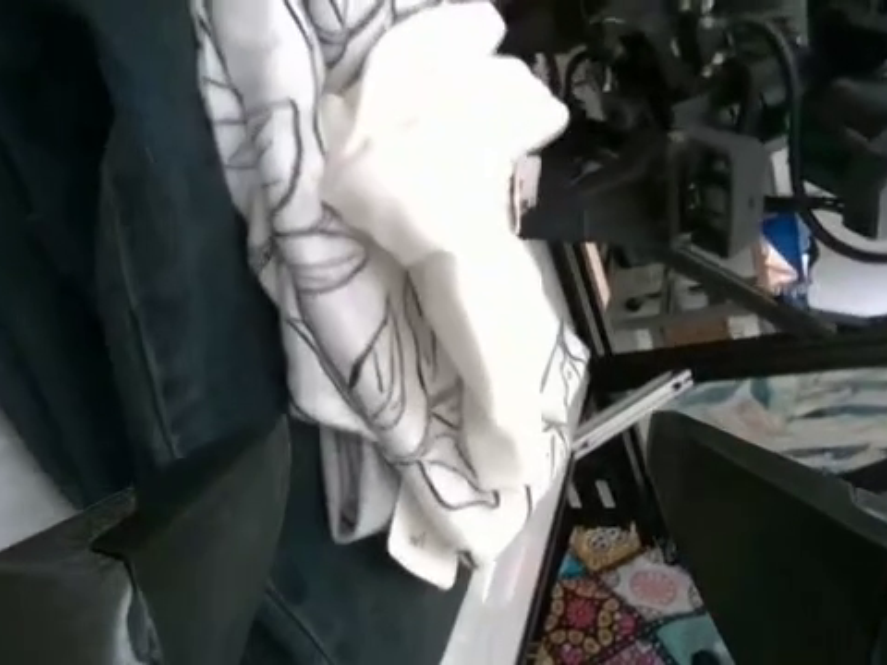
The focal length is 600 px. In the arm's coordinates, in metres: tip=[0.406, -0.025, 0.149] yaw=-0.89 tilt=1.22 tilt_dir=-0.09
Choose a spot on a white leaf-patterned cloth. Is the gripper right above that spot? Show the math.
White leaf-patterned cloth: at (377, 386)
Going straight down, the gripper lands at: (1, 493)
Error right in the image ≈ 0.047 m
Error up in the image ≈ 0.031 m
Image right, in the arm's axes = (cos(yaw), sin(yaw)) = (cos(-0.89), sin(-0.89)) = (0.629, -0.777)
Image up, in the arm's axes = (-sin(yaw), cos(yaw)) = (0.777, 0.629)
Move = error right × image right + error up × image up = 0.047 × (0.629, -0.777) + 0.031 × (0.777, 0.629) = (0.054, -0.017) m
Target = tip + move = (0.406, -0.025) + (0.054, -0.017) = (0.460, -0.042) m
Length of the move = √(0.054² + (-0.017)²) = 0.057 m
Lined up (within 0.02 m)? 0.057 ≥ 0.02, so no
